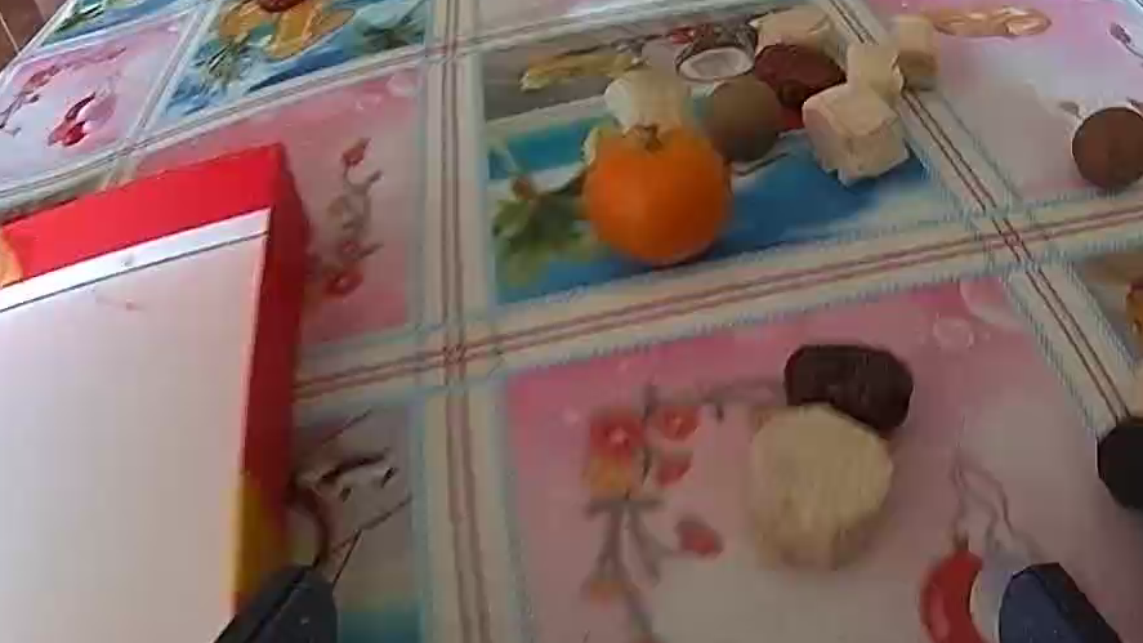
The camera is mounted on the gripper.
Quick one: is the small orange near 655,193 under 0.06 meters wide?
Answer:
yes
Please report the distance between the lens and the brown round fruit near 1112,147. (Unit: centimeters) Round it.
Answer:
19 centimeters
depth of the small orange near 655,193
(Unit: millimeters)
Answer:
179 millimeters
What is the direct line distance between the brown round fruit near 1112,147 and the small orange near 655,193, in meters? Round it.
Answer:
0.13 meters
